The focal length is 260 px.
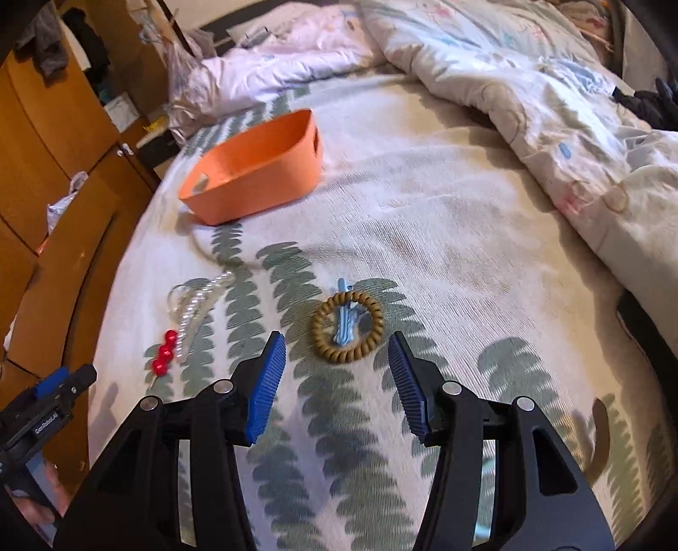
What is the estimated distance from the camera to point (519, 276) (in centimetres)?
18.6

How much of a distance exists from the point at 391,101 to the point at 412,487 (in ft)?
1.90

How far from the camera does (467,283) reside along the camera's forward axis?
0.659ft

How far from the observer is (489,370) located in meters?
0.15

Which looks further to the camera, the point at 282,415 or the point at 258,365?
the point at 282,415

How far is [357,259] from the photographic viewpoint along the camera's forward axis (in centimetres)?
23.4

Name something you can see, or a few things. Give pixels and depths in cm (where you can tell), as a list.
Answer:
- blue clip (348, 326): 19.2 cm
- red pin (165, 352): 22.7 cm
- rumpled duvet (530, 98)

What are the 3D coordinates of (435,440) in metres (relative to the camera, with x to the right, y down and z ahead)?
(0.029, 0.049, 0.061)

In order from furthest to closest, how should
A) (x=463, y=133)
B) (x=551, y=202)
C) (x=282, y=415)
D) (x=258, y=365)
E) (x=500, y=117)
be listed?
(x=463, y=133) > (x=500, y=117) > (x=551, y=202) > (x=282, y=415) > (x=258, y=365)

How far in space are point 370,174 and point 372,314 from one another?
0.18 metres

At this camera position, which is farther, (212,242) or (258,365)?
(212,242)

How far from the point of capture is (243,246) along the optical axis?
27.8cm

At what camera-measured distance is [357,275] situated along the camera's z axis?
22.9 cm

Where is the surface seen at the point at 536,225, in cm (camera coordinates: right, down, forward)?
(20.2, -4.7, 20.4)

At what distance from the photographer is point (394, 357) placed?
10.6 centimetres

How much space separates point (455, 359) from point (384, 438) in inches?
2.81

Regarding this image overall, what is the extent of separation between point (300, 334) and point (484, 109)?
1.239ft

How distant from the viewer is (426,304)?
197 mm
